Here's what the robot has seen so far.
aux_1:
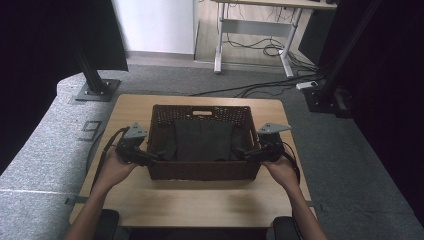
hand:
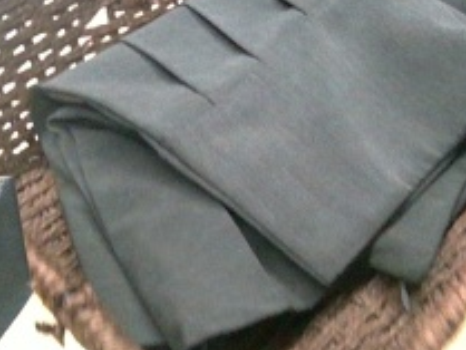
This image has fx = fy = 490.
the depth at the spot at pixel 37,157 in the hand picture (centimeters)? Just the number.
31.8

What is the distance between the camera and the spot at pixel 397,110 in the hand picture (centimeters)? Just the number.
28.0

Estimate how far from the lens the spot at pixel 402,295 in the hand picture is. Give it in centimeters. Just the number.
24.8

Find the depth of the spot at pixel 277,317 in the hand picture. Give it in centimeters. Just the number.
25.0

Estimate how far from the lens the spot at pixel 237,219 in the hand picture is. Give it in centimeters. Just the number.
24.7

